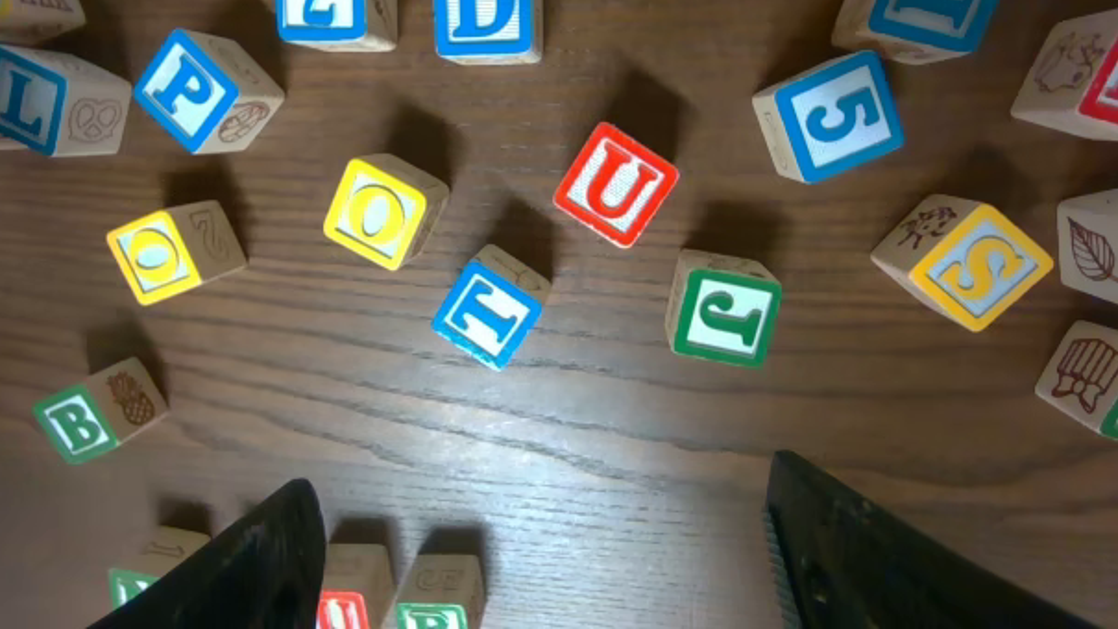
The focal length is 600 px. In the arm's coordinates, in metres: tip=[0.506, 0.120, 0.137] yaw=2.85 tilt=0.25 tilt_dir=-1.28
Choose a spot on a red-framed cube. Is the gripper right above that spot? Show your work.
Red-framed cube: pixel (618, 184)
Spot straight below the gripper: (577, 304)
Error right in the picture ≈ 0.014 m
Error up in the picture ≈ 0.047 m
Picture right, in the arm's axes = (cos(yaw), sin(yaw)) = (cos(2.85), sin(2.85)) = (-0.958, 0.287)
Picture up, in the arm's axes = (-sin(yaw), cos(yaw)) = (-0.287, -0.958)
Move = error right * picture right + error up * picture up = 0.014 * (-0.958, 0.287) + 0.047 * (-0.287, -0.958) = (-0.027, -0.041) m
Target = tip + move = (0.506, 0.120) + (-0.027, -0.041) = (0.479, 0.079) m
Distance to move = sqrt((-0.027)^2 + (-0.041)^2) = 0.049 m
Lined up (within 0.02 m)? 0.049 >= 0.02, so no
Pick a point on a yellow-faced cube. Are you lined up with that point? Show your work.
Yellow-faced cube: pixel (174, 250)
Spot straight below the gripper: (577, 304)
Error right in the picture ≈ -0.145 m
Error up in the picture ≈ 0.022 m
Picture right, in the arm's axes = (cos(yaw), sin(yaw)) = (cos(2.85), sin(2.85)) = (-0.958, 0.287)
Picture up, in the arm's axes = (-sin(yaw), cos(yaw)) = (-0.287, -0.958)
Move = error right * picture right + error up * picture up = -0.145 * (-0.958, 0.287) + 0.022 * (-0.287, -0.958) = (0.133, -0.063) m
Target = tip + move = (0.506, 0.120) + (0.133, -0.063) = (0.639, 0.057) m
Distance to move = sqrt(0.133^2 + (-0.063)^2) = 0.147 m
Lined up (within 0.02 m)? 0.147 >= 0.02, so no
